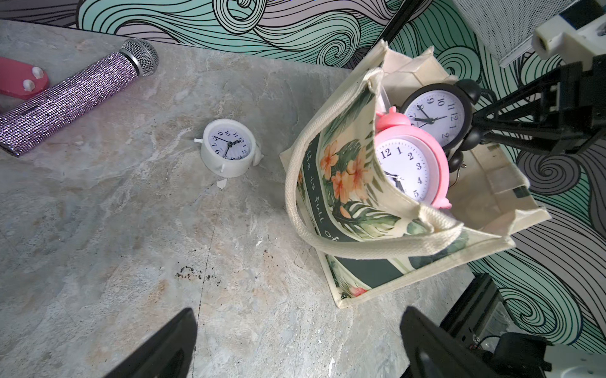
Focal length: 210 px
If the gripper had to move its fingertip point to the white alarm clock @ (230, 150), what x, y, z displacement in m along the camera axes (x right, y down, z forward) would that be?
Answer: [-0.114, -0.117, 0.258]
